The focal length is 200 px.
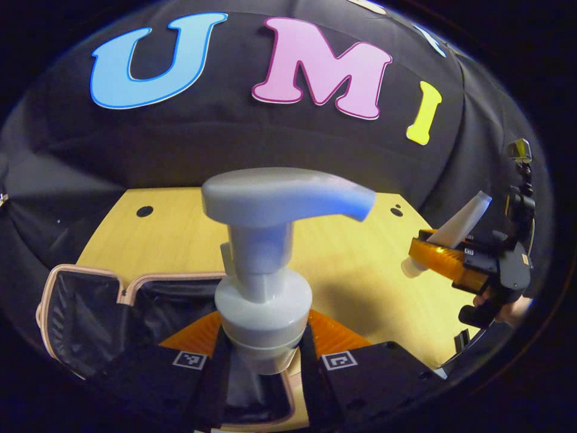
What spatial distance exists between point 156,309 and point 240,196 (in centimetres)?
34.2

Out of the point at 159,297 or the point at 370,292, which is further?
the point at 370,292

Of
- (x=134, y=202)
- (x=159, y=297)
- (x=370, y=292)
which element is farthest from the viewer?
(x=134, y=202)

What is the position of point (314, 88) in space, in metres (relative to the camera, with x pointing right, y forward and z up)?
(0.067, 0.352, 0.334)

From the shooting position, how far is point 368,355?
6.3cm

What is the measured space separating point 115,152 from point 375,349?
2.180 ft

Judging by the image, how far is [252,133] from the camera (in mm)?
435

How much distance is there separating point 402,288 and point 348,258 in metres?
0.161

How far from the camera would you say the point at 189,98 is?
314 millimetres

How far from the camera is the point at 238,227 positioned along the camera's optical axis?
0.196ft

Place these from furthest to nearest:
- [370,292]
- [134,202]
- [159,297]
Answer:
[134,202] > [370,292] > [159,297]

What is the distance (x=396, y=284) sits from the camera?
0.372m

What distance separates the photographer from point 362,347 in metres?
0.070

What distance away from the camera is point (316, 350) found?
0.257 feet

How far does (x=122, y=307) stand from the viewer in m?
0.178

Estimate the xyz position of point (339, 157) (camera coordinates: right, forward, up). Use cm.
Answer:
(15.4, 53.7, 19.7)

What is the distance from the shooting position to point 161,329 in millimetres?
220

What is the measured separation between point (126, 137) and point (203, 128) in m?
0.224

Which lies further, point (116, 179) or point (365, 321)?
point (116, 179)

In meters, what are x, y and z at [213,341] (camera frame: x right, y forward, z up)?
(-0.039, 0.081, -0.078)

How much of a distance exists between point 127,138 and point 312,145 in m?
0.506

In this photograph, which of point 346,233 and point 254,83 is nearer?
point 254,83

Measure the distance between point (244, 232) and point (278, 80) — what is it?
0.433 metres
